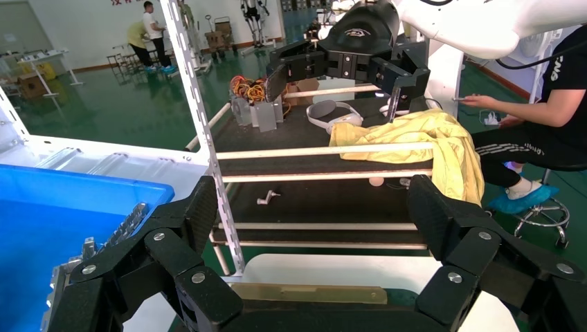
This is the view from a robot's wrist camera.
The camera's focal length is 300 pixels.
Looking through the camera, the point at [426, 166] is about 1.124 m away.
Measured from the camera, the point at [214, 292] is 0.081 m away.
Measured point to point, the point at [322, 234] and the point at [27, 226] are 1.034 m apart.
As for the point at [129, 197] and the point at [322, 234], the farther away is the point at [322, 234].
